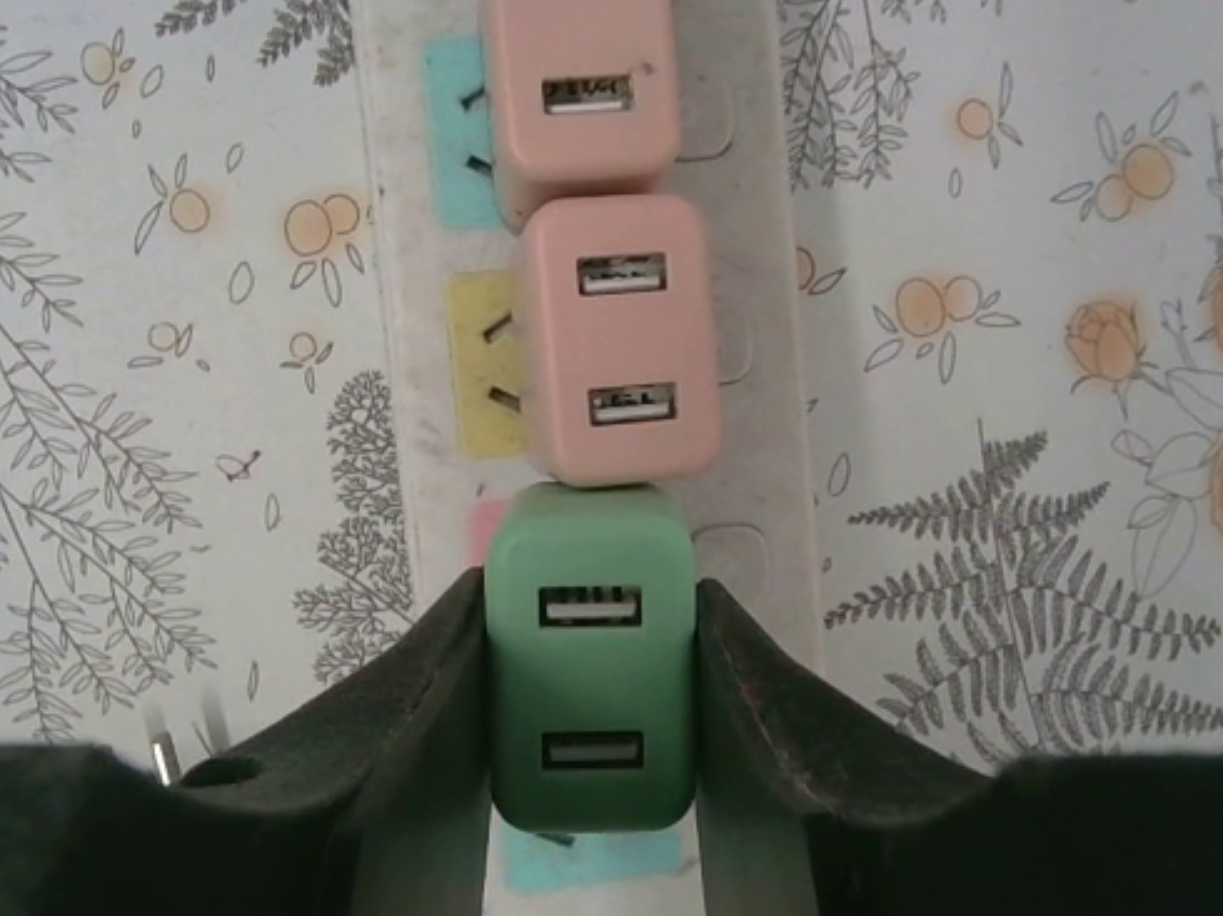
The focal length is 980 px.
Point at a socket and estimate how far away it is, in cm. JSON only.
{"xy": [622, 343], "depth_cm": 12.9}
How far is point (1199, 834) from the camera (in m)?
0.033
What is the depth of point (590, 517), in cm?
12.4
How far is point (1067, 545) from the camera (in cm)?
22.5
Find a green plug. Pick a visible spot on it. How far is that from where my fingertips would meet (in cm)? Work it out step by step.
Where the fingertips would meet: at (595, 596), depth ≈ 14.9 cm
Green plug: at (592, 712), depth ≈ 11.9 cm
Ahead = object depth − fingertip depth = 11.9 − 14.9 = -3.0 cm
Right of the fingertips ≈ 0.0 cm
Down from the fingertips ≈ 1.0 cm
Distance = √(ahead² + right² + down²) = √((-3.0)² + 0.0² + 1.0²) = 3.2 cm
